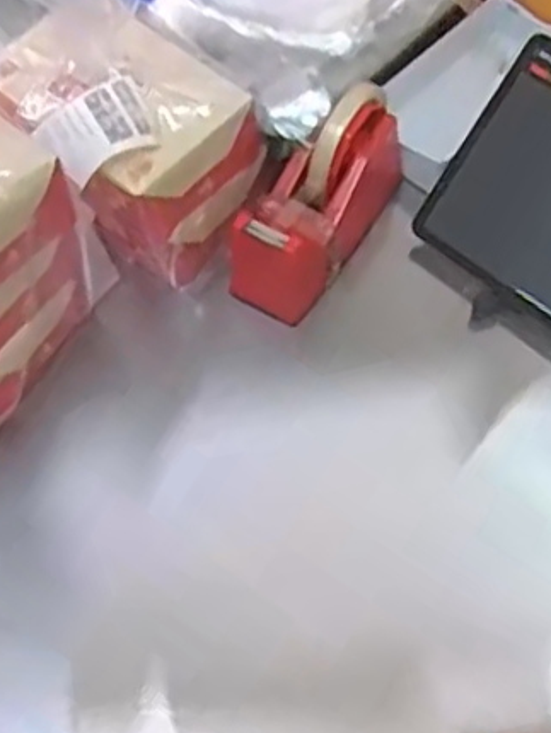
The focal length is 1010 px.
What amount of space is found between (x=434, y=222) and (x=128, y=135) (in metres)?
0.23

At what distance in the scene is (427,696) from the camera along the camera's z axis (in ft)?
1.35

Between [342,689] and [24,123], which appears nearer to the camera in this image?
[342,689]

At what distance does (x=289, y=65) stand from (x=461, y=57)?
18.0 cm

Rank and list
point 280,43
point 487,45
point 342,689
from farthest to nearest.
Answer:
point 487,45 → point 280,43 → point 342,689

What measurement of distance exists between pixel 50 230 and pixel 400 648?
35.1 cm

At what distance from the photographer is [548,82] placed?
27.34 inches

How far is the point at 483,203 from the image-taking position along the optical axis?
727 millimetres

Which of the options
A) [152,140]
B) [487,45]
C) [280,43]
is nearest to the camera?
[152,140]

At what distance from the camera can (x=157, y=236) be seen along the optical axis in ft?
2.29

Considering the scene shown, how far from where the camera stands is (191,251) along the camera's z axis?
2.450 feet

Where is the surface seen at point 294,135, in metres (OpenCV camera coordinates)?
(0.013, -0.163, 0.718)

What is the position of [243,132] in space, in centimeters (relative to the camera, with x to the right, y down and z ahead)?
(-2.3, -16.2, 70.0)

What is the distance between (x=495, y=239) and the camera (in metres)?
0.73

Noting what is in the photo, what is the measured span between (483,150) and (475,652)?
41.7 cm

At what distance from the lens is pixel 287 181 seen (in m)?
0.73

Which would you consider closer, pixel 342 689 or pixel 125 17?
pixel 342 689

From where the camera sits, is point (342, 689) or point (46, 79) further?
point (46, 79)

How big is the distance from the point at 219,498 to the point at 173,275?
386mm

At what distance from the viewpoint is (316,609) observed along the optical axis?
0.40m

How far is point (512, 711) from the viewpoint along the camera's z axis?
1.331 feet

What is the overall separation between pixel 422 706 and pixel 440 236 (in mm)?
407

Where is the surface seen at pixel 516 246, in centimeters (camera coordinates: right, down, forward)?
(17.0, -8.5, 72.2)
